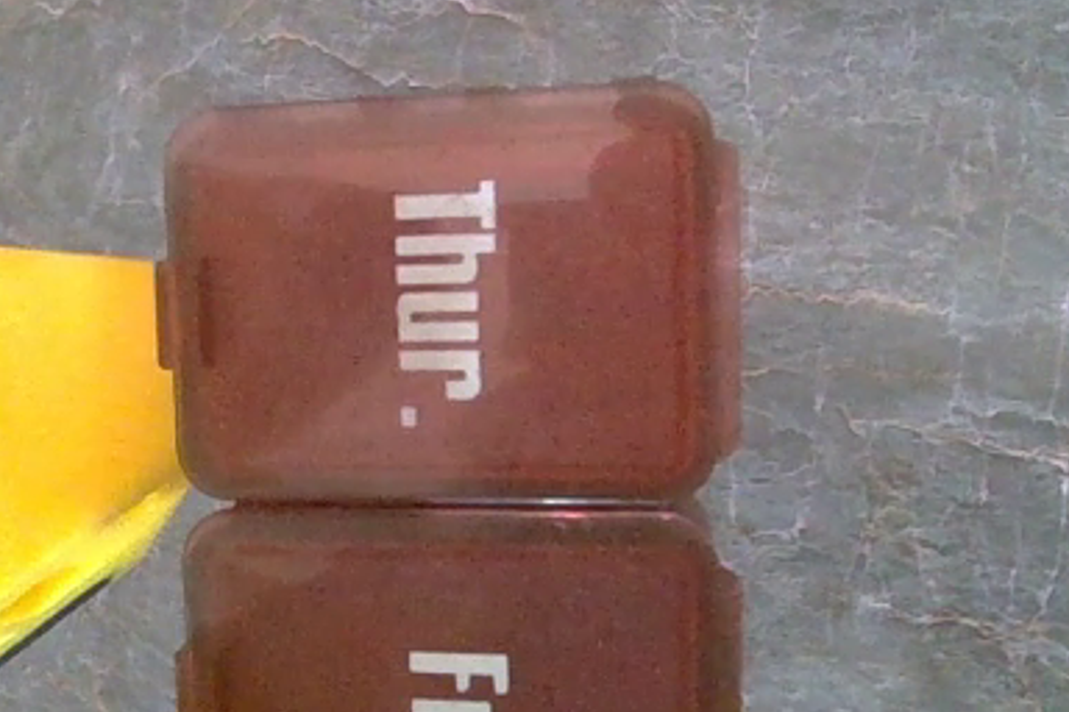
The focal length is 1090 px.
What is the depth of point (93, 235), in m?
0.33
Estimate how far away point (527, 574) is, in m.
0.07
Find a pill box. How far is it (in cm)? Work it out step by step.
Position in the image: (435, 298)
Edges: (160, 292), (736, 292)
Size in the image = 736 - 160 = 576 px
Actual size: about 4.1 cm
Distance from the camera = focal length * actual size / size in the image = 1090 * 4.1 / 576 = 7.8 cm
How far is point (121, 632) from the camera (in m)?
0.30
